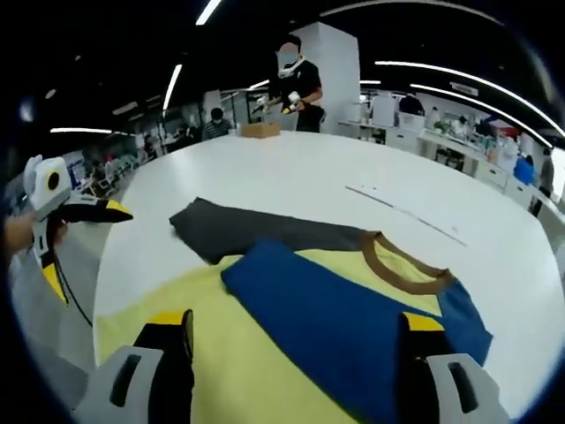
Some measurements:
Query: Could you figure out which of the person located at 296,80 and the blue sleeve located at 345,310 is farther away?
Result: the person
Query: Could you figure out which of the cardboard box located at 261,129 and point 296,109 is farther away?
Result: point 296,109
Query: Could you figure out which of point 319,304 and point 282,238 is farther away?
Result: point 282,238
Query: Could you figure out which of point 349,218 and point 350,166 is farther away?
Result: point 350,166
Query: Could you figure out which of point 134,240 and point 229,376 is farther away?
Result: point 134,240
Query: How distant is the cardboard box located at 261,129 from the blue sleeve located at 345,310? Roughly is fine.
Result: 115 cm
